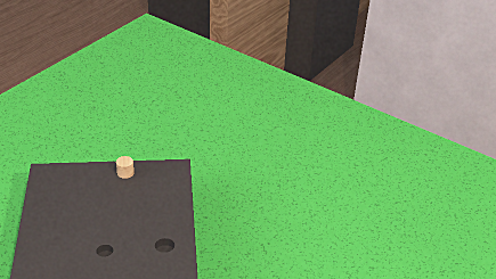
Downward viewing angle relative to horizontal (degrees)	38
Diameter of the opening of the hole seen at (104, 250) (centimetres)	0.9
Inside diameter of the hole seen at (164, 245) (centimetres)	1.1
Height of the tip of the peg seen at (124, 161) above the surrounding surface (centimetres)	0.9
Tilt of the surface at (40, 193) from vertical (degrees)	90
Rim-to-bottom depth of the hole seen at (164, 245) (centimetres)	0.5
